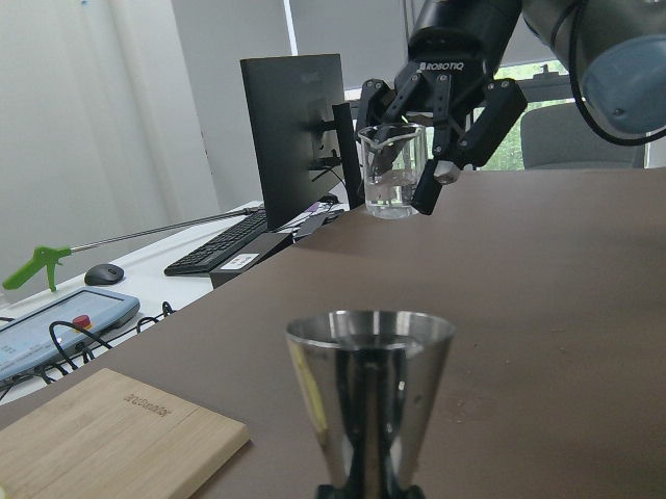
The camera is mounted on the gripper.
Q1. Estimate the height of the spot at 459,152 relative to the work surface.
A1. 234 millimeters.

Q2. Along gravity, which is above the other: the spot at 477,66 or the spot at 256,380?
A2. The spot at 477,66.

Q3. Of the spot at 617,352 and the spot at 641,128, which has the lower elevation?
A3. The spot at 617,352.

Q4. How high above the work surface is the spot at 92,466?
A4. 17 millimeters.

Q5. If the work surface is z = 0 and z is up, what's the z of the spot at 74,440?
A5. 17 millimeters.

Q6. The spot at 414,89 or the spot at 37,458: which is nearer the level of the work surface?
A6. The spot at 37,458.

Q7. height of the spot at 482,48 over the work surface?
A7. 299 millimeters.

